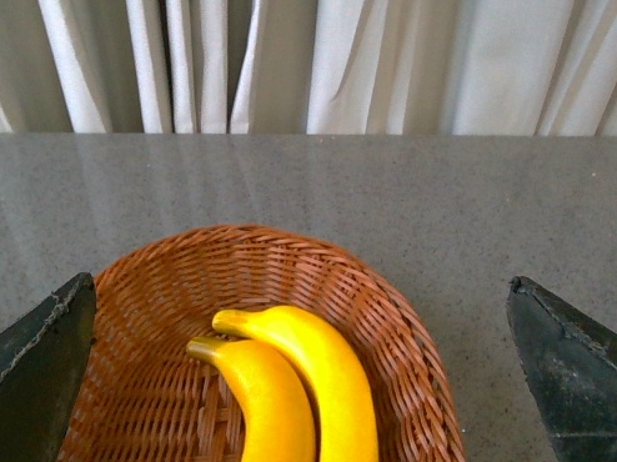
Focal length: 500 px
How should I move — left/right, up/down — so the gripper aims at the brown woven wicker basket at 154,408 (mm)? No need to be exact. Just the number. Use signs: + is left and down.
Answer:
76, 213
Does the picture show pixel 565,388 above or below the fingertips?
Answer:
below
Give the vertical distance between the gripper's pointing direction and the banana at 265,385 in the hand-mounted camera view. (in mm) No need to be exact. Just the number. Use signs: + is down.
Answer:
176
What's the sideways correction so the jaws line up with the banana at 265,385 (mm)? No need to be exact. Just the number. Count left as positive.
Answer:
6
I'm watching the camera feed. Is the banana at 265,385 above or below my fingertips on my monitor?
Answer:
below
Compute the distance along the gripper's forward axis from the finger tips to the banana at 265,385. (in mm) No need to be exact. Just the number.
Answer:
111
